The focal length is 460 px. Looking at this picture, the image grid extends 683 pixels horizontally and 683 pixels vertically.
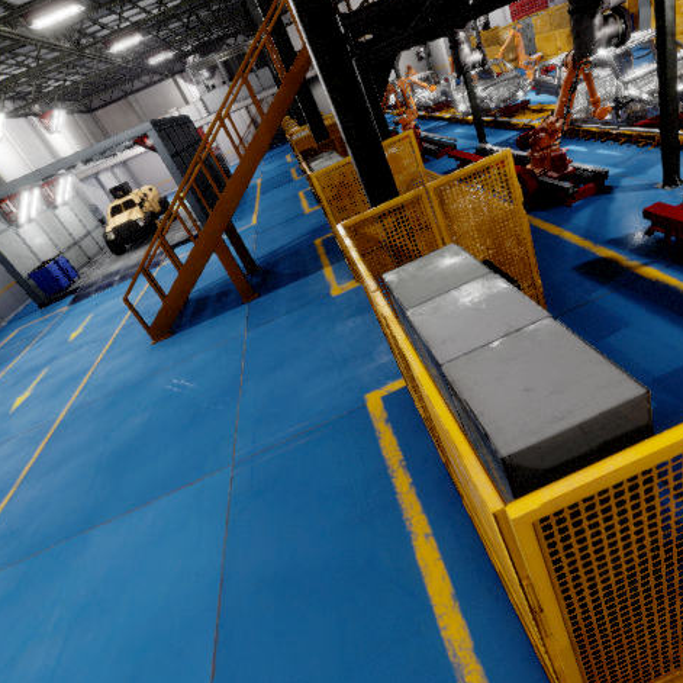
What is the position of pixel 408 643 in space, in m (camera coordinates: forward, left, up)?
(3.37, -0.51, -2.25)

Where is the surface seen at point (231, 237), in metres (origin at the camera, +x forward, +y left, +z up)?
(12.66, 2.81, 2.74)

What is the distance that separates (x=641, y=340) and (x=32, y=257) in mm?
23947

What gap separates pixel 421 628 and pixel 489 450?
233 cm

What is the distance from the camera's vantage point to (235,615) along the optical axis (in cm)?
425

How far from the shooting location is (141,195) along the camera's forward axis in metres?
24.3

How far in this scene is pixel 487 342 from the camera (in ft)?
7.35

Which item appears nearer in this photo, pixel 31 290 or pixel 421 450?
pixel 421 450

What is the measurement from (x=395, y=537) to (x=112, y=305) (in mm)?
14972

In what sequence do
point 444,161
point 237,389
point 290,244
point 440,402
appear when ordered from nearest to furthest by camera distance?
point 440,402
point 237,389
point 290,244
point 444,161

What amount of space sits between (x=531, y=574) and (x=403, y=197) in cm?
408

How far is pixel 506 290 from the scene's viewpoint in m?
2.57

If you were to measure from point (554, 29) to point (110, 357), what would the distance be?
80.5 feet

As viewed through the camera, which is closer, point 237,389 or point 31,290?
point 237,389

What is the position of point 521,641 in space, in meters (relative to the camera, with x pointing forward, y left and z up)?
(3.03, -1.25, -2.07)

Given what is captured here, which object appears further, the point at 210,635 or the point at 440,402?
the point at 210,635

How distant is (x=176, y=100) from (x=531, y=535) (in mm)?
48852

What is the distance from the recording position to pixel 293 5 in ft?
19.0

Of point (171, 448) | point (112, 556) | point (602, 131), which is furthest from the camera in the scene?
point (602, 131)

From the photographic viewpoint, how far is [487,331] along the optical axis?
7.62 feet

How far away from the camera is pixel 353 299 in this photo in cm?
889

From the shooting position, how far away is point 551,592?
5.18 ft

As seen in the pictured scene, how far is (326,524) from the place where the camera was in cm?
465
